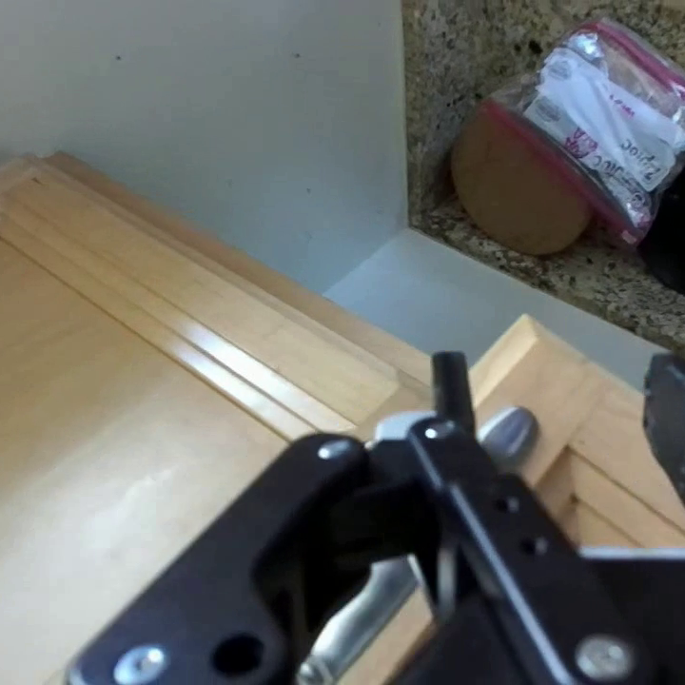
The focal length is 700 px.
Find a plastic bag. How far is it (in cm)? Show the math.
Location: (614, 112)
Edges: (550, 52), (674, 176)
Size in pixels = sqrt((674 - 550)**2 + (176 - 52)**2) = 175 px
True size ~ 16.7 cm
Depth = focal length * true size / size in pixels = 700 * 16.7 / 175 = 66.8 cm
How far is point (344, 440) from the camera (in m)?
0.122
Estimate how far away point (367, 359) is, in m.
0.317
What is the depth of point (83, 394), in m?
0.316
